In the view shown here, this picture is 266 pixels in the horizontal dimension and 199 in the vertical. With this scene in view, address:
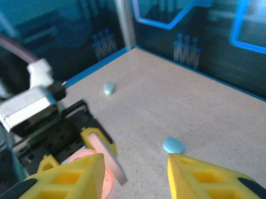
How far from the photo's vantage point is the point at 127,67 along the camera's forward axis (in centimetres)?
80.0

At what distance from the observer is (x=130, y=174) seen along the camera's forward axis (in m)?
0.440

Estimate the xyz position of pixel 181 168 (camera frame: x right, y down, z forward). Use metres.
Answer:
(0.021, 0.029, 0.070)

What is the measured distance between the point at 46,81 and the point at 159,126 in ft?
1.389

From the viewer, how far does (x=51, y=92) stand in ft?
0.500

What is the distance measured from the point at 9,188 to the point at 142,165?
0.384 m

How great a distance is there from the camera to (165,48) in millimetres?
782

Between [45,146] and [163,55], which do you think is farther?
[163,55]

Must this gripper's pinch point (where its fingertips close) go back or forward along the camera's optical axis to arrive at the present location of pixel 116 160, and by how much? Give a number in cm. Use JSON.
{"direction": "forward", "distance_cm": 5.6}

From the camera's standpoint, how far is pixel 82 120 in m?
0.195

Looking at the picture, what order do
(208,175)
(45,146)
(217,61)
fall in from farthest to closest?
(217,61)
(45,146)
(208,175)

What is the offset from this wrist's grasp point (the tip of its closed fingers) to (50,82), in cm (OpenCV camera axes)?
(-8.2, -5.2, 6.3)

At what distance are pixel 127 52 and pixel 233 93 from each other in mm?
592

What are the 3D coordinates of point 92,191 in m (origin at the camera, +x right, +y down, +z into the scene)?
(-0.018, 0.039, 0.069)

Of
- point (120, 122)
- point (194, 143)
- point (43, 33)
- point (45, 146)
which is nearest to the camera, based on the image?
point (45, 146)

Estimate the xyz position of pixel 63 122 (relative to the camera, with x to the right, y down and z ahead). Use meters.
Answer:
(-0.083, 0.026, 0.194)

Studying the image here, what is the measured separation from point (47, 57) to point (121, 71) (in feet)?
1.108

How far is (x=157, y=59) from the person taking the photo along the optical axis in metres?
0.796

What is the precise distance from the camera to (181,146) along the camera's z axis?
44.4cm

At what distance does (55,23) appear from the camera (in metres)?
0.681

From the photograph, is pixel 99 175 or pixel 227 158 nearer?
pixel 99 175

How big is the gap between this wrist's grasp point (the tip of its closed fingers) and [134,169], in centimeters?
38.7

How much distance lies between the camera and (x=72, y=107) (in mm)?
207

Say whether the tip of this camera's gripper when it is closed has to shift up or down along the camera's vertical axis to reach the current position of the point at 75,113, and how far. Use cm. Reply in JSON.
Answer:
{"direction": "up", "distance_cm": 1.9}

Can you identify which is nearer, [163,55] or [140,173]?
[140,173]

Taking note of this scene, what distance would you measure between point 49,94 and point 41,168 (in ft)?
0.257

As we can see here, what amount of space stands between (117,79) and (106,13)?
350mm
